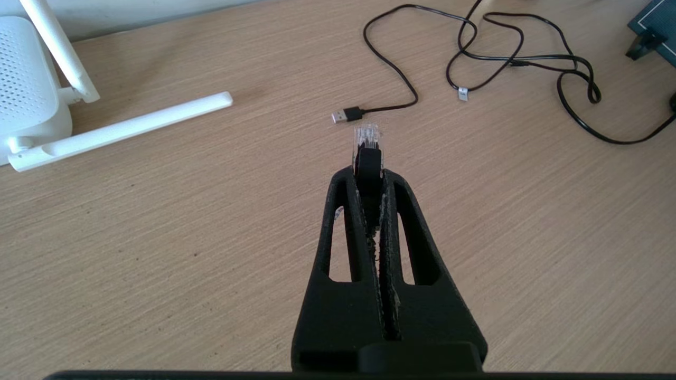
Q: For this image, is the camera closer to the surface at column 466, row 112 or not, when compared with the surface at column 208, row 267? Yes or no?
A: No.
Q: Locate the tabletop with one point.
A: column 184, row 238
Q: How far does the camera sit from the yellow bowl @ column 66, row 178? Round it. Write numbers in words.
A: Can't see any yellow bowl.
